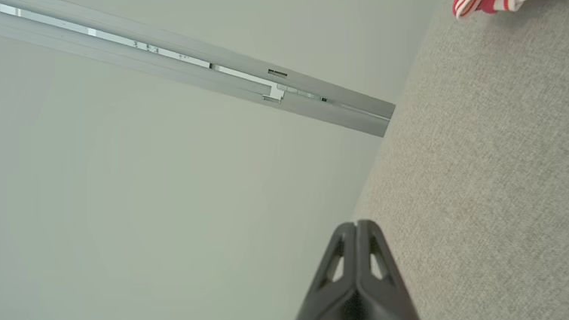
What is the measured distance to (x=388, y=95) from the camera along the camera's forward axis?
25.70 inches

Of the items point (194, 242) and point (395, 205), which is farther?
point (194, 242)

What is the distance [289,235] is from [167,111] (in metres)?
0.323

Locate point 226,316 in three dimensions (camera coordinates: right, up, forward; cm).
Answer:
(-13.3, -35.7, 83.7)

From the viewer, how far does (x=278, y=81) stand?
0.640 meters

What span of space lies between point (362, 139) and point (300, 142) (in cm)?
11.5

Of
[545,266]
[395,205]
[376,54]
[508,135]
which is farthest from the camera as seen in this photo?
[376,54]

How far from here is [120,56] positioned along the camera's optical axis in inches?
24.55

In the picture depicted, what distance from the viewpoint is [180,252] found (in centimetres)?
76.7

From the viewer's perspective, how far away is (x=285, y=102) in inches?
25.51

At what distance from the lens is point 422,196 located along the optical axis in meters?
0.273

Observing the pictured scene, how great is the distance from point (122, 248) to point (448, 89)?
2.268 ft

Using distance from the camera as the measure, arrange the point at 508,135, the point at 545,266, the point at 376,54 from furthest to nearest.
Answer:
the point at 376,54
the point at 508,135
the point at 545,266

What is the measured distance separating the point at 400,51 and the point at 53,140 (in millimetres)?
598

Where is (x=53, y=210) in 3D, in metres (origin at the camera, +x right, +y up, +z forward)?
(-0.417, -0.095, 0.729)

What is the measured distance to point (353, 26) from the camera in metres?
0.607

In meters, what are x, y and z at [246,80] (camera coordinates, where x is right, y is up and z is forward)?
(-0.060, 0.128, 0.638)

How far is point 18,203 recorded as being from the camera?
28.42 inches

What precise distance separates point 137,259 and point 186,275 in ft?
0.324

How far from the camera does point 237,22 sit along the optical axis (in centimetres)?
60.5

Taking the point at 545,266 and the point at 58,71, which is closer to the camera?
the point at 545,266

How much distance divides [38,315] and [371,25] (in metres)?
0.880
